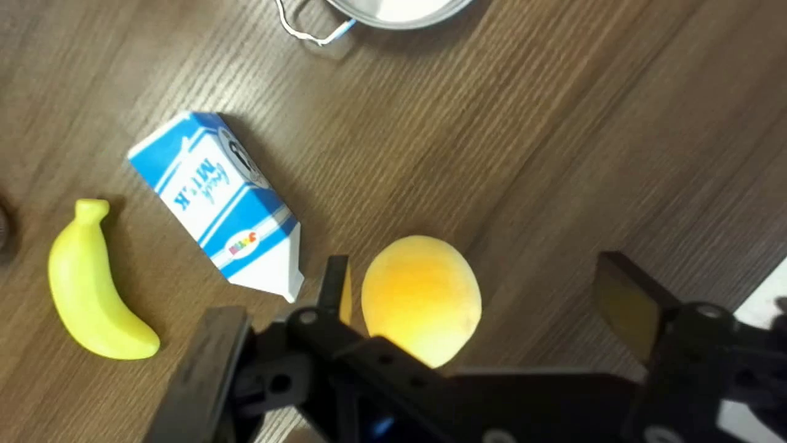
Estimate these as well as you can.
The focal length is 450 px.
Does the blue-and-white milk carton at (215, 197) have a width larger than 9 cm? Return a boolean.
False
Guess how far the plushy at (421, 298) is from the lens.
~20.6 cm.
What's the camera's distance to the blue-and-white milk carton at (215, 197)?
~21.5 cm.
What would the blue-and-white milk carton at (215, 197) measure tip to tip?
~10.5 cm.
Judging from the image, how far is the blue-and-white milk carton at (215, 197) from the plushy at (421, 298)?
~10.9 cm.
